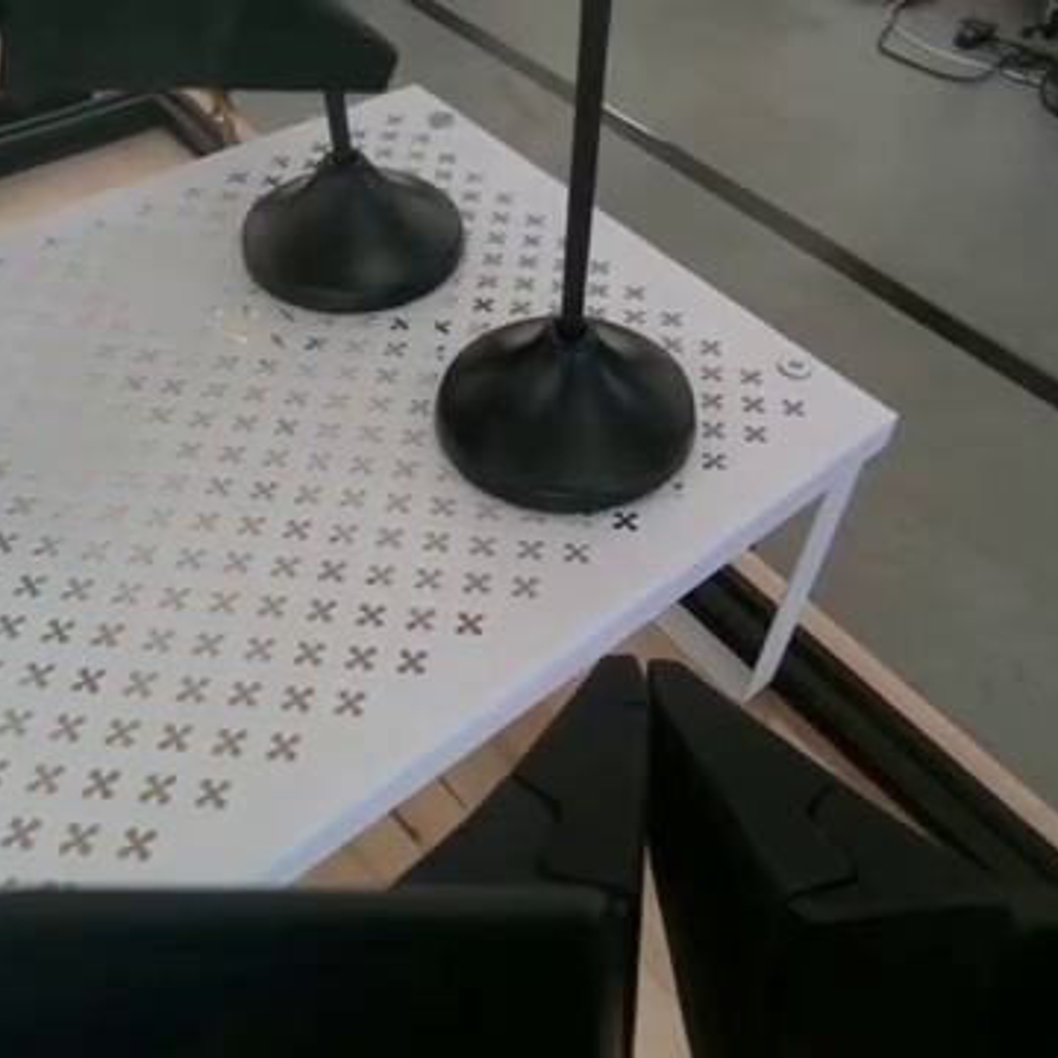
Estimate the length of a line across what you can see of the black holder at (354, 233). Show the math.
Real span: about 5.4 cm
Opposite edges: (279, 298), (400, 174)
Span in pixels = sqrt((400 - 279)^2 + (298 - 174)^2) = 173 px
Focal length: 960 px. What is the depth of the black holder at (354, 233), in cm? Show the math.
Distance = focal length * real span / span in pixels = 960 * 5.4 / 173 = 30.0 cm
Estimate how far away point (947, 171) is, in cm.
227.8
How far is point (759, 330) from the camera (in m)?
0.287
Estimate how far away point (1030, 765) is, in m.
1.282
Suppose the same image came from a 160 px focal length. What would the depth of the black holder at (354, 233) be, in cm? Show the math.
Distance = focal length * real span / span in pixels = 160 * 5.4 / 173 = 5.0 cm
